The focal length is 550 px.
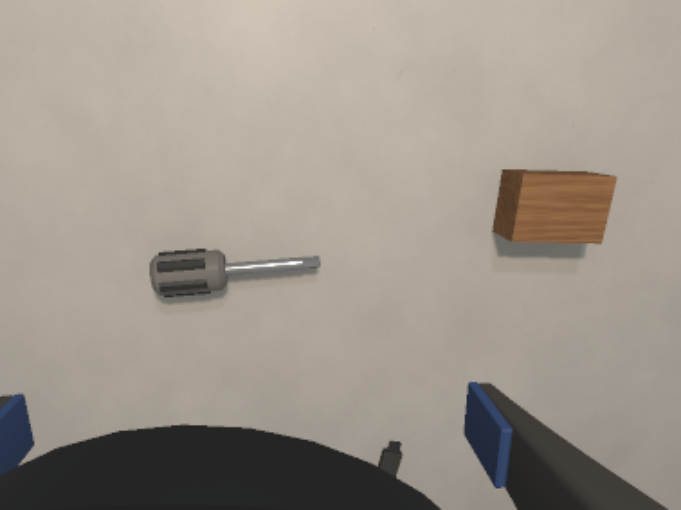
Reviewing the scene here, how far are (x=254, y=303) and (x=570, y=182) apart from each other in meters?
0.184

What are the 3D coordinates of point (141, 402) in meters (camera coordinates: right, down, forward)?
(-0.129, 0.096, 0.333)

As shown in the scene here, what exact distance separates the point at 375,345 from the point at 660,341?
183 millimetres

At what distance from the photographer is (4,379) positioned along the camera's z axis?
317 mm

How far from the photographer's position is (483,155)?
1.073 ft

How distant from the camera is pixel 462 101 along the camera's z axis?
31.8 cm

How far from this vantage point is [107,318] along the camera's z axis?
0.317 meters

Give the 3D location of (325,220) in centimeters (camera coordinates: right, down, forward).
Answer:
(-1.1, -1.8, 32.3)

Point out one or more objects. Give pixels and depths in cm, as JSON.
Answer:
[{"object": "block", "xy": [553, 206], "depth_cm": 31.0}, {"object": "screwdriver", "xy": [209, 271], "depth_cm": 29.6}, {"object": "plug", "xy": [391, 458], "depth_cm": 36.0}]

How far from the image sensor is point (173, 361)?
0.329 metres

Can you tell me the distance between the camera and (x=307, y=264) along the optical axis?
31.1cm

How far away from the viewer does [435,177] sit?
12.83 inches

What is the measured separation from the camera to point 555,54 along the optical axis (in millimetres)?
320
